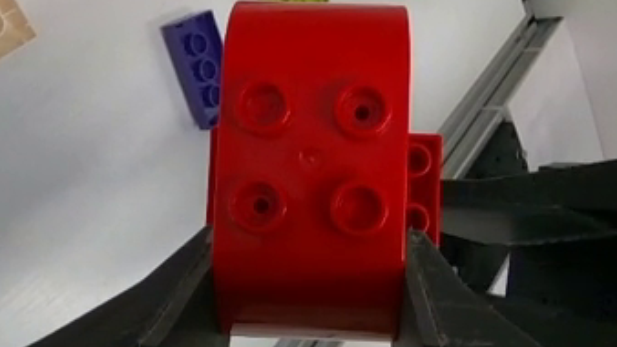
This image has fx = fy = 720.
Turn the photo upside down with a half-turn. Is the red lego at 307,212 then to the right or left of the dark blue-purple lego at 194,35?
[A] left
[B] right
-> [A]
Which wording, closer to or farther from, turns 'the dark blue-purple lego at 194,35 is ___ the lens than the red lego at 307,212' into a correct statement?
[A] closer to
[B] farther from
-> [B]
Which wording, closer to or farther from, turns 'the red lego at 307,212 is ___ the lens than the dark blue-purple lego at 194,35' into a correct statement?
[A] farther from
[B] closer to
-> [B]
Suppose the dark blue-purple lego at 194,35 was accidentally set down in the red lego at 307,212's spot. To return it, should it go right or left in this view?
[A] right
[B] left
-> [B]
